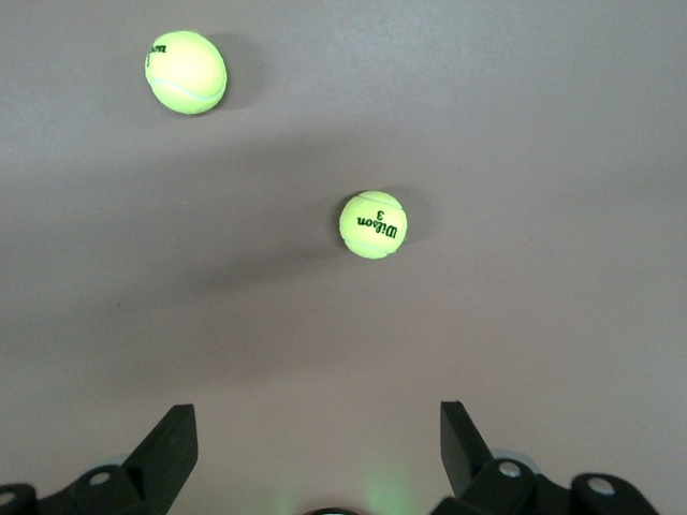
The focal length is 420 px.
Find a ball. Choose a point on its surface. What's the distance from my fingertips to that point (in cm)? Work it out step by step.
Where the fingertips would meet: at (318, 410), depth ≈ 16.4 cm
Ball: at (185, 64), depth ≈ 34.2 cm
Ahead = object depth - fingertip depth = 34.2 - 16.4 = 17.8 cm
Right of the fingertips ≈ -12.2 cm
Down from the fingertips ≈ -22.1 cm
Total distance = √(ahead² + right² + down²) = √(17.8² + (-12.2)² + (-22.1)²) = 30.9 cm
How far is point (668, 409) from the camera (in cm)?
56.9
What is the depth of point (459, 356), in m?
0.53
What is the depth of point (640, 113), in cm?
42.2
